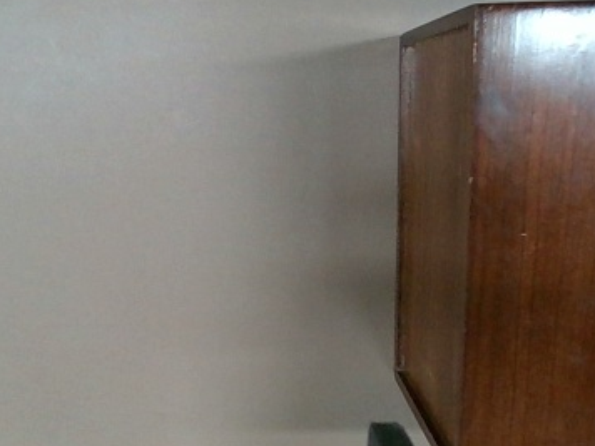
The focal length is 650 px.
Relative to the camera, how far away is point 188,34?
61.6 cm

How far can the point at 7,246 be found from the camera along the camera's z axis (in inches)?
25.12

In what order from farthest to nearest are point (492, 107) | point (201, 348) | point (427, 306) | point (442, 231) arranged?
1. point (201, 348)
2. point (427, 306)
3. point (442, 231)
4. point (492, 107)

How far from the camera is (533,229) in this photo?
454mm

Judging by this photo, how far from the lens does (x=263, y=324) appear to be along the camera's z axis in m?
0.673

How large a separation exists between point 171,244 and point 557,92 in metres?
0.379

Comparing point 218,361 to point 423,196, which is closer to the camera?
point 423,196

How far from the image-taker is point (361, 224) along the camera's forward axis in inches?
26.07

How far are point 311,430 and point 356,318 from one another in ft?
0.433

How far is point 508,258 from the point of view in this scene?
1.498ft

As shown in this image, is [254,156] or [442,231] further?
[254,156]

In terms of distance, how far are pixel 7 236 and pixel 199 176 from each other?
8.23 inches

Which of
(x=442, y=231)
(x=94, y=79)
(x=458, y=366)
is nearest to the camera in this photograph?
(x=458, y=366)

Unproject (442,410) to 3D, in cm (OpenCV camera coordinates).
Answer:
(11.0, 14.5, 51.9)

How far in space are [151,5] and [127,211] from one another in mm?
203

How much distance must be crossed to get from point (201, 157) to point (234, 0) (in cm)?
15.4

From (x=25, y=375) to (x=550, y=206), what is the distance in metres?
0.532

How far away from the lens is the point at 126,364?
67.0 cm

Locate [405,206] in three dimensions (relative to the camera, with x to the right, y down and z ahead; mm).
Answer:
(100, -16, 634)

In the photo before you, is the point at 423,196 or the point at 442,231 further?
the point at 423,196

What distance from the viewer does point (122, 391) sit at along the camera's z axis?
26.59 inches

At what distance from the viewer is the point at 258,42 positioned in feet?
2.042

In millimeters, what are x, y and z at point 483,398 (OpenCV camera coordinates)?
(129, 123, 474)
